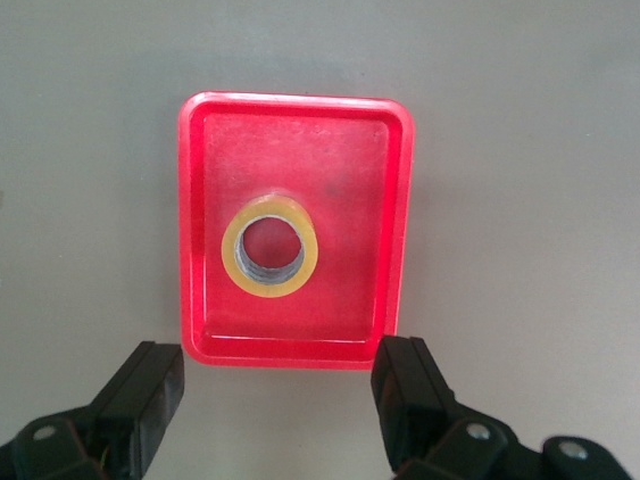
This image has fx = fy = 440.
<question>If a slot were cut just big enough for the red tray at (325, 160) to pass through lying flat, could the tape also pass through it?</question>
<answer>Yes</answer>
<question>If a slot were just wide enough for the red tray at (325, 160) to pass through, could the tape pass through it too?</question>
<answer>Yes</answer>
